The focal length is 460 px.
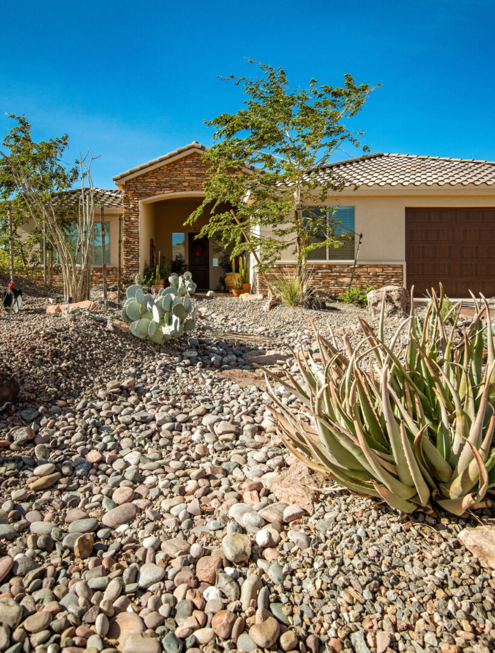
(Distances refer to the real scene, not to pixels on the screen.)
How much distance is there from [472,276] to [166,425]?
11346mm

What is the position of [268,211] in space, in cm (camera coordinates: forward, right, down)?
(1068, 47, -264)

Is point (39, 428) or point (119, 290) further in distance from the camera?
point (119, 290)

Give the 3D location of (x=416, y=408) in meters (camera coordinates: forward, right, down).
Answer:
(2.05, 0.75, 0.36)

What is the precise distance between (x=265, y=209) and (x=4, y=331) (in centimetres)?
698

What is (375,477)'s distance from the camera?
197cm

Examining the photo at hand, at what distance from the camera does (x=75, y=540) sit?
7.28ft

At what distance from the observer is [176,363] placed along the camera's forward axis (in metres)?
4.93

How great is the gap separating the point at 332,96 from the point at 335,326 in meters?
5.88

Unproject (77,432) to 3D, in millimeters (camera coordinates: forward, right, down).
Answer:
(3338, -1224, 760)

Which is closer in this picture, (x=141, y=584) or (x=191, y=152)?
(x=141, y=584)

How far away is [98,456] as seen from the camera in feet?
10.1

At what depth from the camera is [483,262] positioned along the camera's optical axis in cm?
1245

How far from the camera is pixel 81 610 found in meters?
1.82

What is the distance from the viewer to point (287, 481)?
8.45 feet

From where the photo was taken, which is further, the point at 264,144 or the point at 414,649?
the point at 264,144

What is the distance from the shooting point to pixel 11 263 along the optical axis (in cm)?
1008

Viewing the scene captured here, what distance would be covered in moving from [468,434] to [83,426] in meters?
2.66

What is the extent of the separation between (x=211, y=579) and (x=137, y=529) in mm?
559

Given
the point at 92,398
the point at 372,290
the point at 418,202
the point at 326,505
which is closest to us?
the point at 326,505

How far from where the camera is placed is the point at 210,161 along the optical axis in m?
12.5

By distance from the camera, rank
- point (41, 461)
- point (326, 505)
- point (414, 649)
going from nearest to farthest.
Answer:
point (414, 649)
point (326, 505)
point (41, 461)

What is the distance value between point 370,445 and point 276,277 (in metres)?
9.67
